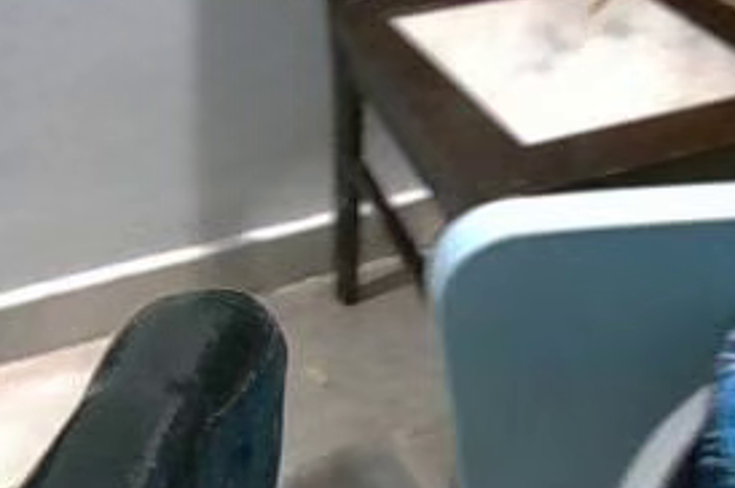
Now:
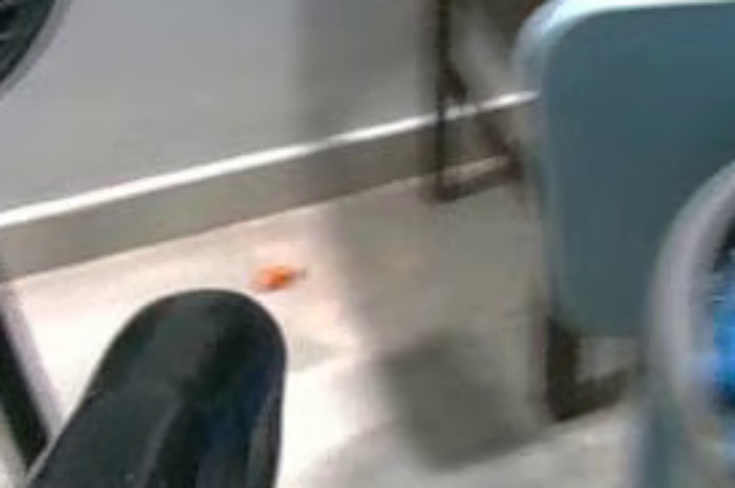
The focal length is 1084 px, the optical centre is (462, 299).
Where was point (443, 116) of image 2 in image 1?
[351, 215]
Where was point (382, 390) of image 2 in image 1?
out of view
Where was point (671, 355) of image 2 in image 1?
out of view
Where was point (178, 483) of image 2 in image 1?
on the gripper
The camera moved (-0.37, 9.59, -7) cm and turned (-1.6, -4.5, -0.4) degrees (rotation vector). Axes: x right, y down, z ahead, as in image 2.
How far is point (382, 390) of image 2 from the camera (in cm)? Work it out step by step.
Match in image 1: out of view, so can't triangulate
Depth ≈ 119.8 cm
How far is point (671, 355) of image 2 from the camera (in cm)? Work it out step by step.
Match in image 1: out of view, so can't triangulate
Depth ≈ 41.6 cm
